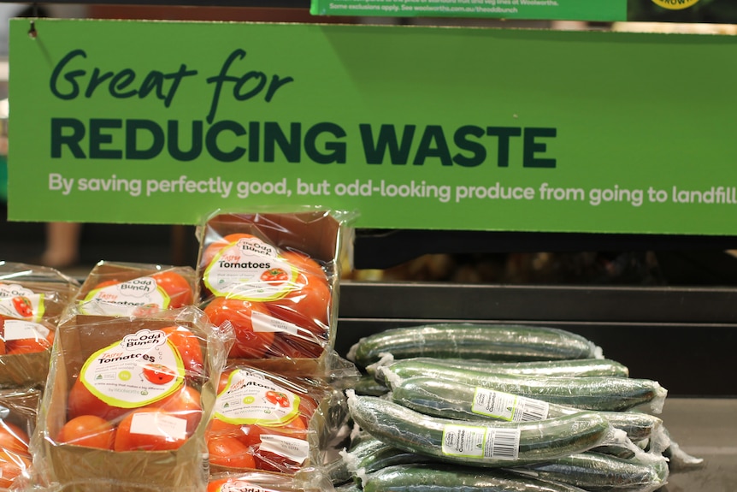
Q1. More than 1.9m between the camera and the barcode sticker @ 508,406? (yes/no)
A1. no

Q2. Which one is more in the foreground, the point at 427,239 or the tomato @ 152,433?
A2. the tomato @ 152,433

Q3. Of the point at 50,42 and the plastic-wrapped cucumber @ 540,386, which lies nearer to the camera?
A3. the plastic-wrapped cucumber @ 540,386

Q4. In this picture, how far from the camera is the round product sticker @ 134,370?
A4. 1.06m

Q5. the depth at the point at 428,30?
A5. 1.34m

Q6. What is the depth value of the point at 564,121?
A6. 1.35m

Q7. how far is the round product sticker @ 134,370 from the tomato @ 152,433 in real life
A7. 0.08m

